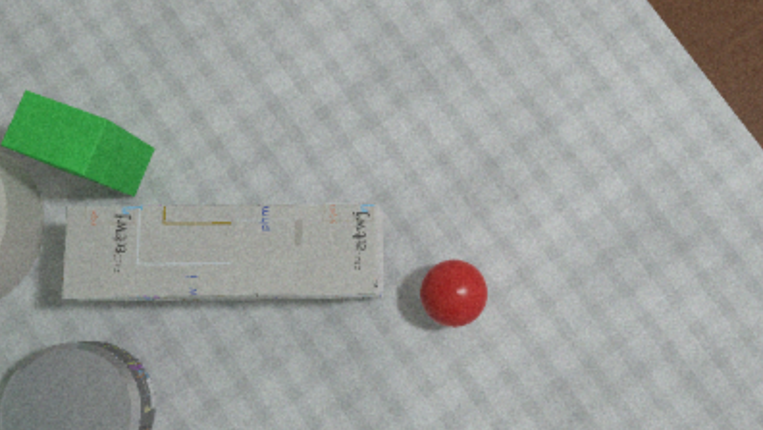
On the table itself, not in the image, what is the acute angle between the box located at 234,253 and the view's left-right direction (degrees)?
about 0 degrees

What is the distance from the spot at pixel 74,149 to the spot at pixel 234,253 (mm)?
about 108 mm

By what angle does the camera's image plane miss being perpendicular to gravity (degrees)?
about 9 degrees

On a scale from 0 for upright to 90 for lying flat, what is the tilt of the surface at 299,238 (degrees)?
about 90 degrees

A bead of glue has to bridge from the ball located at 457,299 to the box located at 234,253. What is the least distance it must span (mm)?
about 25 mm

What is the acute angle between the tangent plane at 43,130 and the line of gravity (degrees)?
about 90 degrees

